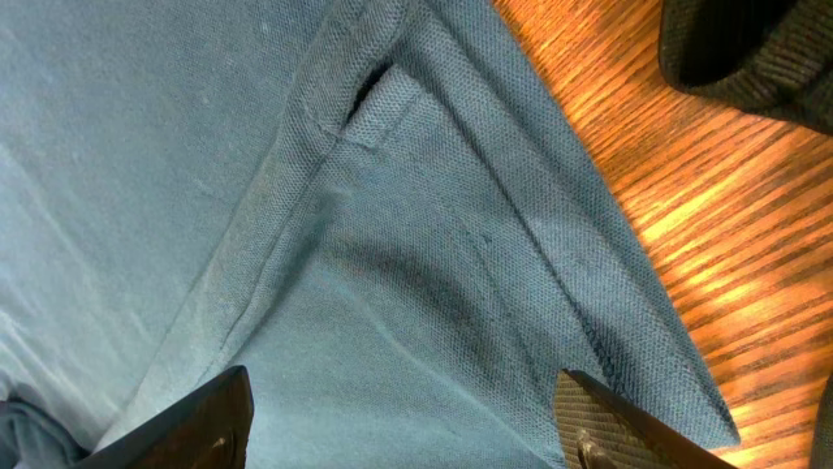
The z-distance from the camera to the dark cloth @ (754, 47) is 76 millimetres.
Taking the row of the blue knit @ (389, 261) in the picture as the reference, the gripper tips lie below it.
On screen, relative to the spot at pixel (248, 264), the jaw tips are lower.
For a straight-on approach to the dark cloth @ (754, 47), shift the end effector 62 millimetres to the right and 70 millimetres up.
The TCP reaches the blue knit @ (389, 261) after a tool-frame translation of 8 millimetres to the left, 2 millimetres up and 55 millimetres forward.
